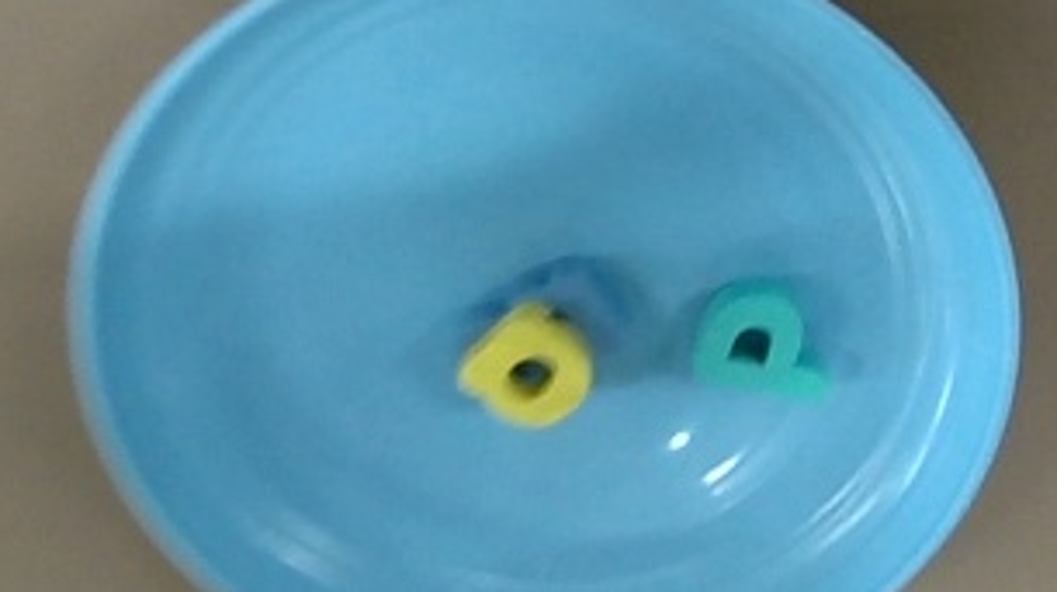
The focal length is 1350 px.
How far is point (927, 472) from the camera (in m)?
0.295
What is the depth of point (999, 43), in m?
0.274
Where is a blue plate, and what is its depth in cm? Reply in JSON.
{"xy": [469, 112], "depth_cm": 27.9}
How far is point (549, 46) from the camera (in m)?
0.271
